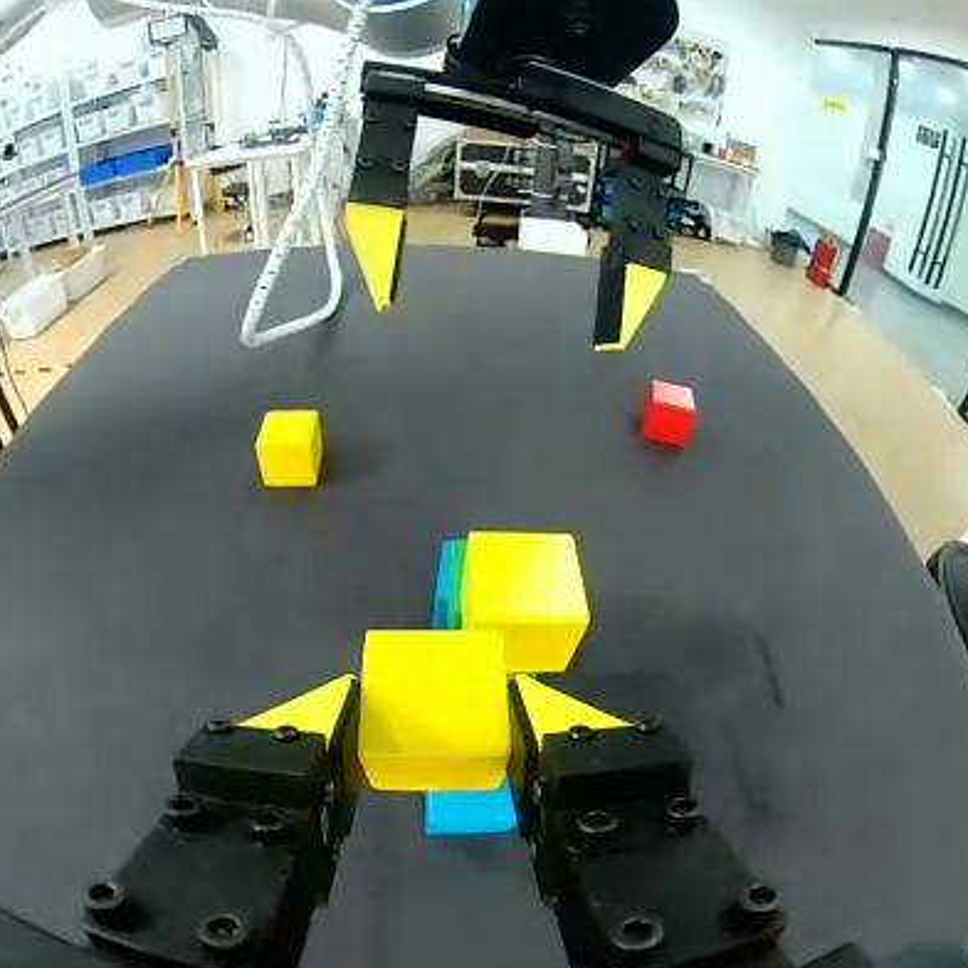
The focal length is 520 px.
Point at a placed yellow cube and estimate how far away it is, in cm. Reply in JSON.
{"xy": [524, 598], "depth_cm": 12.9}
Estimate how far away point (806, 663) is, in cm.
20.7
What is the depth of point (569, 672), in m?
0.207
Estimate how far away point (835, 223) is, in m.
3.098
